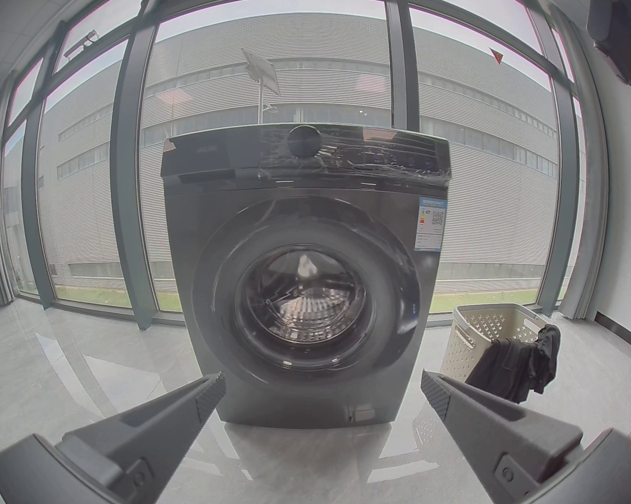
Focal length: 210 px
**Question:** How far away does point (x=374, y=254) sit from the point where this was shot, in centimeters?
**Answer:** Close to 36.6 cm.

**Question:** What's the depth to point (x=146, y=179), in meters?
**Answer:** Roughly 0.960 m.

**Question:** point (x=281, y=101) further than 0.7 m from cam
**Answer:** Yes

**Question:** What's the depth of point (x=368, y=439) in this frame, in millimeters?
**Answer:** 490 mm from the camera.

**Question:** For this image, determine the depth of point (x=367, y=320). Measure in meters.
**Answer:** Approximately 0.426 m.

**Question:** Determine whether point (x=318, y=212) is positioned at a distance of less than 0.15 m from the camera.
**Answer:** No

